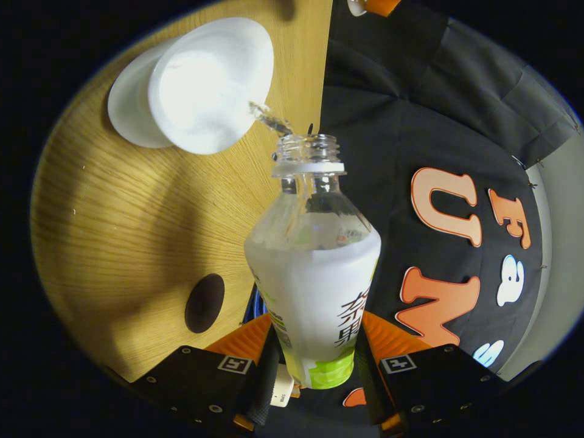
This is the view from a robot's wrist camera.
**Say whether pixel (443,261) is located less than 900 mm from the camera that shot this. Answer yes or no.**
Yes.

**Estimate the camera's range to pixel (446,317).**
Approx. 404 mm.

**Farther one, pixel (348,205) or pixel (426,317)?**
Pixel (426,317).

**Quick one: depth of pixel (457,298)?**
Approx. 417 mm.

